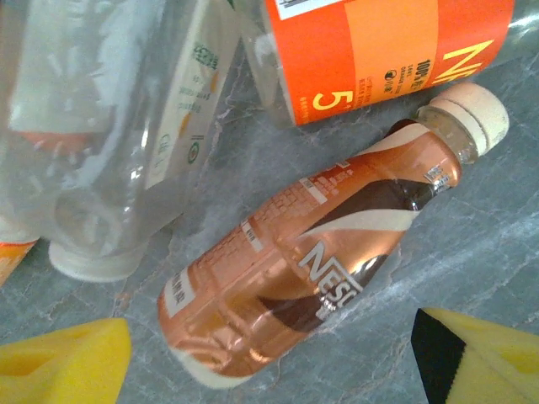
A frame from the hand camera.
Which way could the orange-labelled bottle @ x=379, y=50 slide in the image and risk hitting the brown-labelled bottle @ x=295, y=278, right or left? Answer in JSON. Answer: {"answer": "left"}
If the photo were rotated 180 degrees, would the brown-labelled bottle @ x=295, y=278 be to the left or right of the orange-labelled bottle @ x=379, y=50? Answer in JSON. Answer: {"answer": "right"}
